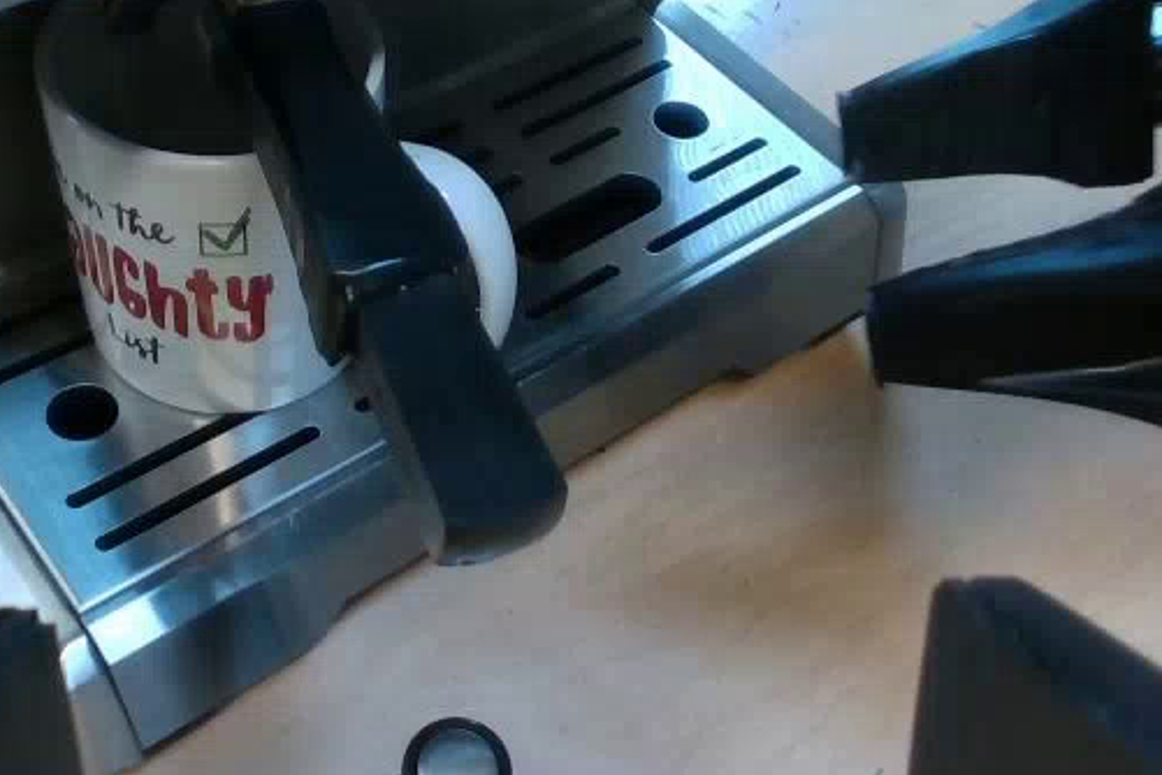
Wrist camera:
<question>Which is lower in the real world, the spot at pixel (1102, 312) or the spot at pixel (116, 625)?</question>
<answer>The spot at pixel (116, 625)</answer>
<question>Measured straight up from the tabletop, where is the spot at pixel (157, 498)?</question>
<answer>5.6 cm</answer>
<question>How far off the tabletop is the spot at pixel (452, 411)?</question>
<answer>19.2 cm</answer>
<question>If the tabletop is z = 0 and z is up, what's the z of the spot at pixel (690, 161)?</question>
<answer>5.6 cm</answer>
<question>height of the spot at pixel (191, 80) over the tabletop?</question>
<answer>15.1 cm</answer>
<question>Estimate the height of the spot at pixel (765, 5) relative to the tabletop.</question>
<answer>0.0 cm</answer>
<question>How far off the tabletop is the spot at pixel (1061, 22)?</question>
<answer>17.4 cm</answer>
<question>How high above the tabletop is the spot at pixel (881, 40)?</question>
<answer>0.0 cm</answer>
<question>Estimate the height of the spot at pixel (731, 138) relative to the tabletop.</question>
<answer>5.6 cm</answer>
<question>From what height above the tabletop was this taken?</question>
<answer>36.2 cm</answer>
